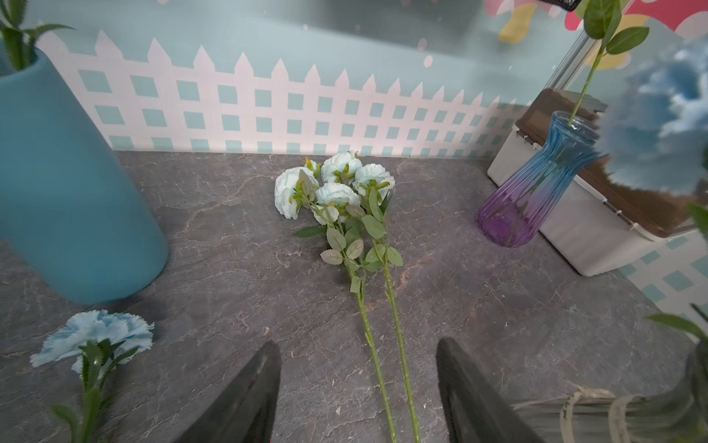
Let me know the depth of the surface at (336, 311).
A: 32.4 cm
B: 22.6 cm
C: 15.7 cm
A: 32.4 cm
The surface at (148, 165): less than 90 cm from camera?
A: Yes
B: No
A: Yes
Estimate depth: the surface at (354, 127).
A: 57.3 cm
B: 26.3 cm
C: 84.7 cm
D: 38.8 cm
A: 57.3 cm
What depth does the camera see the surface at (252, 33) at?
A: 20.4 cm
B: 10.4 cm
C: 5.3 cm
D: 39.9 cm
D: 39.9 cm
